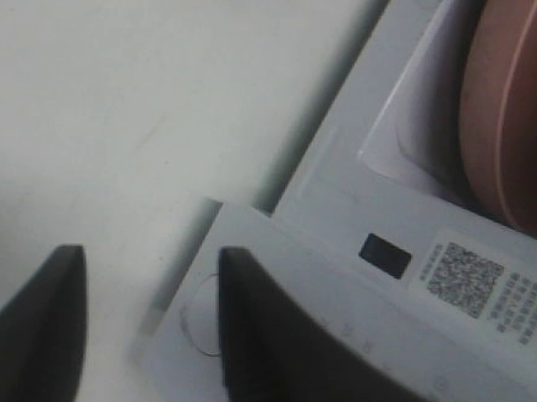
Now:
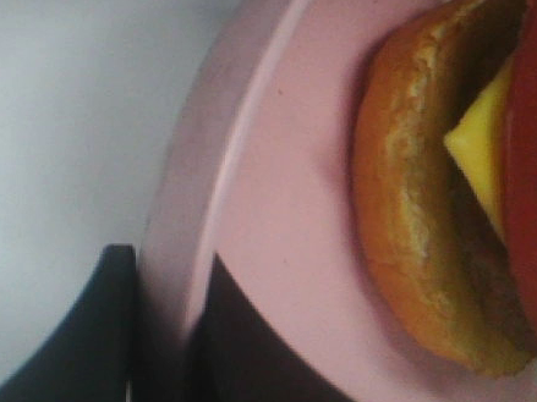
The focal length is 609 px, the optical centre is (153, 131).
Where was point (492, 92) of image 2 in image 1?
out of view
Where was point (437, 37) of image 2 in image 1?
out of view
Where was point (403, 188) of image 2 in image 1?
out of view
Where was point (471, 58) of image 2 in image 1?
out of view
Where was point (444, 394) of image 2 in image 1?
out of view
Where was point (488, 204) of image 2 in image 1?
out of view
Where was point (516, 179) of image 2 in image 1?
out of view
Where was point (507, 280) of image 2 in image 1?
out of view
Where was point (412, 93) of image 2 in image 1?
out of view
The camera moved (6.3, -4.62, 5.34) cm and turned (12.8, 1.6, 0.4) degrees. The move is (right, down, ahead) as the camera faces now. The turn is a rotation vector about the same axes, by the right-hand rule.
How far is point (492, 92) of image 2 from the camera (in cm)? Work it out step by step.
Match in image 1: out of view, so can't triangulate
Depth by eye ≈ 13.5 cm
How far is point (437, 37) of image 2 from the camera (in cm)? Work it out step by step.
Match in image 1: out of view, so can't triangulate
Depth by eye ≈ 14.8 cm
